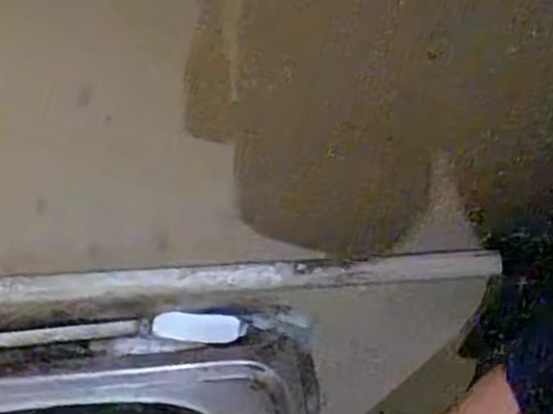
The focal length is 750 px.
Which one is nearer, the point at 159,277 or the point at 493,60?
the point at 493,60

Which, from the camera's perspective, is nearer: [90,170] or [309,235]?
[90,170]

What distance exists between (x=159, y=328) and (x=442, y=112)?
1.022 feet

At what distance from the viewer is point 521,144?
0.569 m

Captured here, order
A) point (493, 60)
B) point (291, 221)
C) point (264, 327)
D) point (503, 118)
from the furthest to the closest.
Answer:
point (264, 327) → point (291, 221) → point (503, 118) → point (493, 60)

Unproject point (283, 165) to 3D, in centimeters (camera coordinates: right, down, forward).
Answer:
(0.5, -3.1, 55.9)

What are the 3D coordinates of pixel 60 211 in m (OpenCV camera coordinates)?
(-0.164, 0.004, 0.570)

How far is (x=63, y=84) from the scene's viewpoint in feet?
1.545

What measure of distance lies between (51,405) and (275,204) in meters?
0.257

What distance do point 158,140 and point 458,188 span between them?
244mm

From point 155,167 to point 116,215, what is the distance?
0.063 m

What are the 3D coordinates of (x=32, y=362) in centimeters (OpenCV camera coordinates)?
(-21.0, 13.4, 64.4)

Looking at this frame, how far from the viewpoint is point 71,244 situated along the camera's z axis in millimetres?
600

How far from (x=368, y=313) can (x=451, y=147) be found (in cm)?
20.1

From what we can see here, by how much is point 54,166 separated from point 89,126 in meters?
0.050

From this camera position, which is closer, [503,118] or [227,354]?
[503,118]

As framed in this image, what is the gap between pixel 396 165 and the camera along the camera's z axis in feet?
1.895

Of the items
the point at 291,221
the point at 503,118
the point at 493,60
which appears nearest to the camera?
the point at 493,60

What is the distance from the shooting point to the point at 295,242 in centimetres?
63.0

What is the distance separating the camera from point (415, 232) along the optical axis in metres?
0.635

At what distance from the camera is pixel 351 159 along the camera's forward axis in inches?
22.22

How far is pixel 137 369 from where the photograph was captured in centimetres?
64.6

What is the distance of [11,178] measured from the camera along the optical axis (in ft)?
1.762
